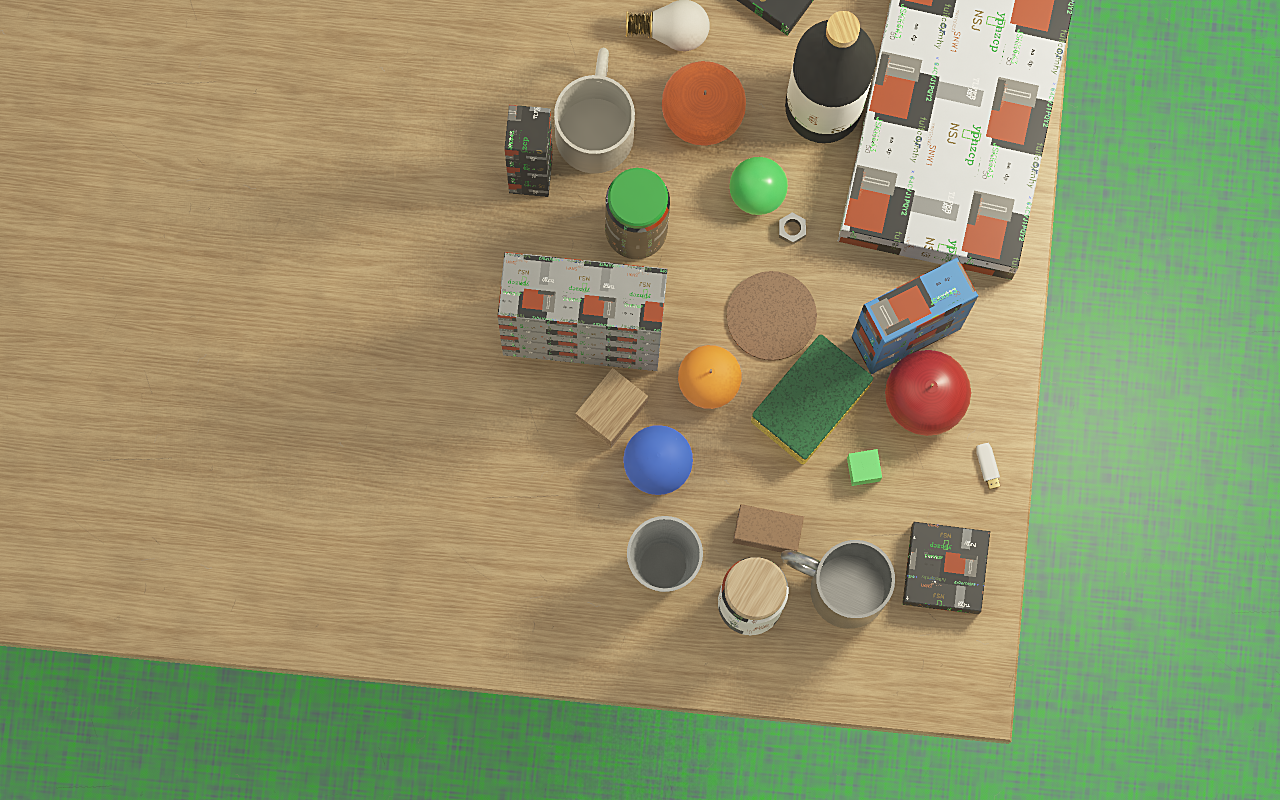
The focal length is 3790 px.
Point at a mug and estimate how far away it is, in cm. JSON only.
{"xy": [594, 121], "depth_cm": 371.6}
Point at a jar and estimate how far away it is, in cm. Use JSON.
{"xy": [752, 596], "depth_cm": 351.1}
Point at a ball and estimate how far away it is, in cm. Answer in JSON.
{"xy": [758, 185], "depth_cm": 365.5}
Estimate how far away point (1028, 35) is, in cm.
368.0
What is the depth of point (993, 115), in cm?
366.6
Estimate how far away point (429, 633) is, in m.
3.64
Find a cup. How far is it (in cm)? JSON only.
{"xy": [664, 553], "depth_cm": 364.9}
